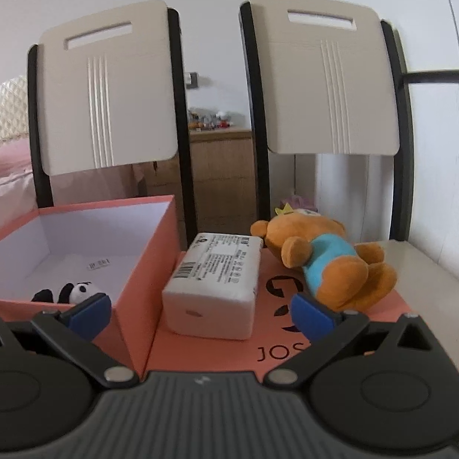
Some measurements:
[request] For a viewer looking at a mirror reflection of this photo, which item sits on the left-hand side, the white rectangular pack or the orange plush toy?
A) the orange plush toy
B) the white rectangular pack
[reply] A) the orange plush toy
[request] From the camera's spot, on which side of the toy panda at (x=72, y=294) should I tell someone to look for the orange plush toy, left or right?
A) right
B) left
[reply] A) right
[request] To crop away whatever lies beyond the toy panda, on the side opposite the white rectangular pack, which edge of the image would you trim, right or left?
A) right
B) left
[reply] B) left
